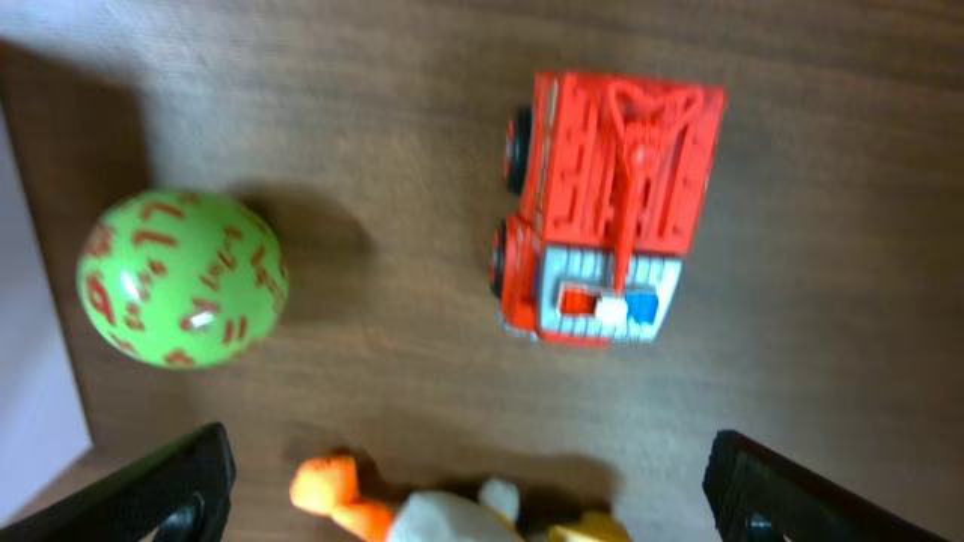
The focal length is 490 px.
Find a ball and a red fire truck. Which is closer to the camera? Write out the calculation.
Ball: pixel (183, 271), depth ≈ 15.2 cm
Red fire truck: pixel (610, 140), depth ≈ 13.1 cm
Depths: 13.1 < 15.2
Closer: red fire truck
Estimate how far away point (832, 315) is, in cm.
22.1
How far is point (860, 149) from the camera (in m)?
0.20
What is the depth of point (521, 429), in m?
0.24
